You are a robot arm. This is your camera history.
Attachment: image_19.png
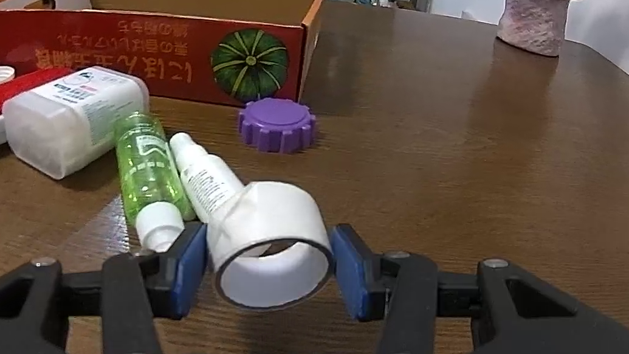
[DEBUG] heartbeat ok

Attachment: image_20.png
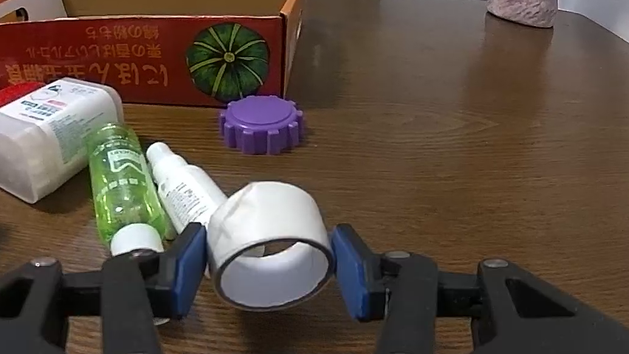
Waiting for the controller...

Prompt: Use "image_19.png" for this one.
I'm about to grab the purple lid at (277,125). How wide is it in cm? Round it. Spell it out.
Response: Five centimetres

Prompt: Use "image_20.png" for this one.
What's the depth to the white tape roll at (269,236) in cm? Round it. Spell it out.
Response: Thirteen centimetres

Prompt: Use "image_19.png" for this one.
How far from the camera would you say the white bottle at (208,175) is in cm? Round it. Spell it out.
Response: Twenty-three centimetres

